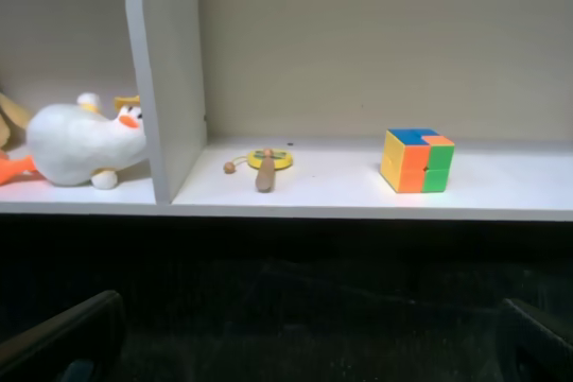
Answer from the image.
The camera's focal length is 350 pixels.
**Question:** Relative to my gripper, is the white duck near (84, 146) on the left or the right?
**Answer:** left

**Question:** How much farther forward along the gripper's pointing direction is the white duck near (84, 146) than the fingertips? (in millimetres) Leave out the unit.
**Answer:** 220

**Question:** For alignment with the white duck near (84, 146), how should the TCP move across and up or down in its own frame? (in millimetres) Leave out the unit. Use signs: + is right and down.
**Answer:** -190, +33

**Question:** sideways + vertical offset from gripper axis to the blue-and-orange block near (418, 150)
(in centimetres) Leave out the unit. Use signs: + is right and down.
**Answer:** +11.2, +3.8

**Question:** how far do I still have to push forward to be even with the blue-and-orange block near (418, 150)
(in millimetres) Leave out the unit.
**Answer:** 232

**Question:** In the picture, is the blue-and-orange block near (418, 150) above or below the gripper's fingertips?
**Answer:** above

